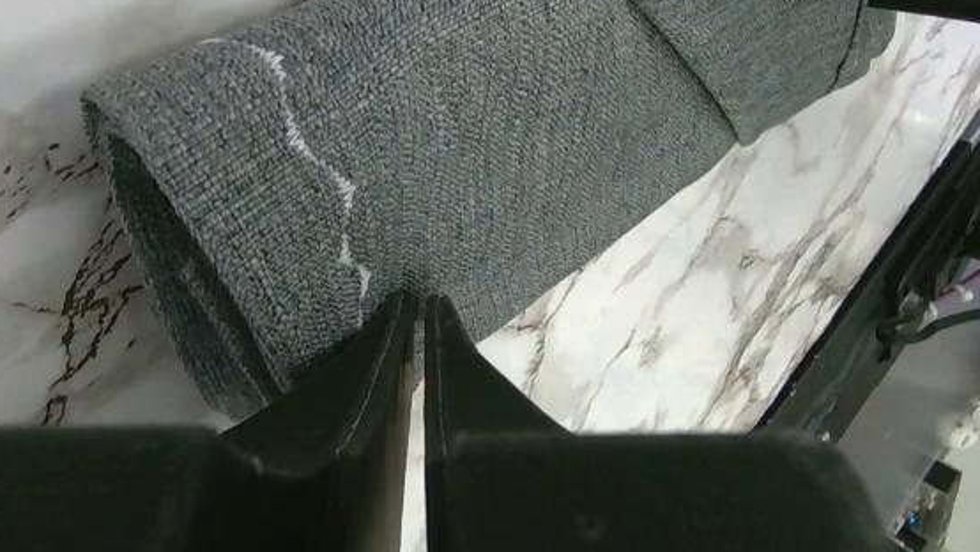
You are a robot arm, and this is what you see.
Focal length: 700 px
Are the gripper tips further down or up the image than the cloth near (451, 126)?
down

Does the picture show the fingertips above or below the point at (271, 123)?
below

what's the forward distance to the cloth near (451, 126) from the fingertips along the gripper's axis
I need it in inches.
0.5 inches

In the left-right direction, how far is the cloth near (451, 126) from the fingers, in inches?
right by 0.3 inches

